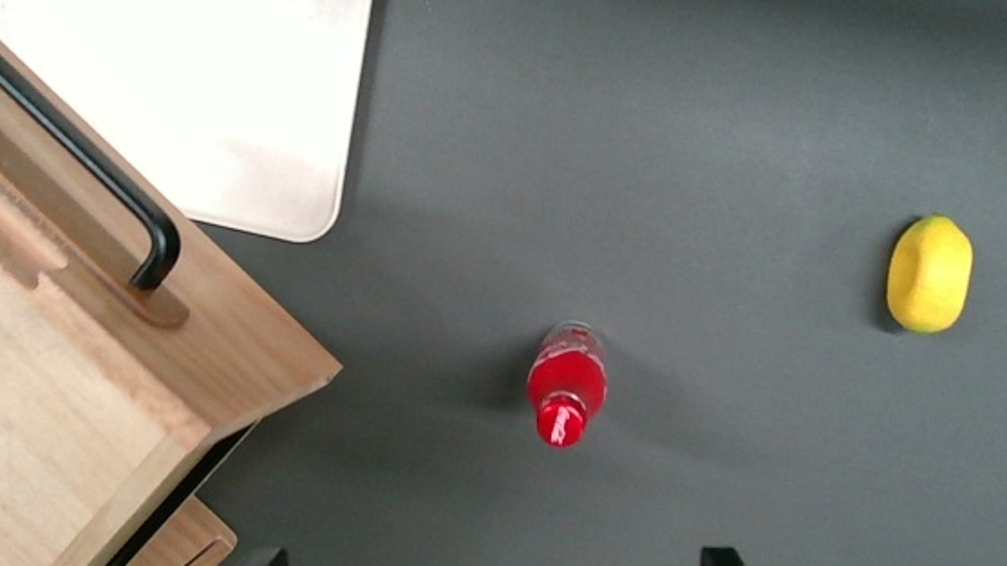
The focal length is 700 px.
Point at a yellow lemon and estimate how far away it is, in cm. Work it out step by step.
Pixel: (930, 272)
Opposite edges: (930, 216), (930, 331)
Size in the image = 331 - 216 = 115 px
Actual size: about 8.5 cm
Depth = focal length * actual size / size in the image = 700 * 8.5 / 115 = 51.7 cm
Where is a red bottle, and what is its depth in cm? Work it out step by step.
Pixel: (568, 377)
Opposite edges: (528, 384), (606, 384)
Size in the image = 606 - 528 = 78 px
Actual size: about 5.1 cm
Depth = focal length * actual size / size in the image = 700 * 5.1 / 78 = 45.8 cm
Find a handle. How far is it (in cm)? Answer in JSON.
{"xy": [2, 73], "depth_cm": 29.4}
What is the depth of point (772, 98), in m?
0.53
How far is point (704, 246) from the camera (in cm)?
54.8
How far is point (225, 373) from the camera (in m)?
0.32
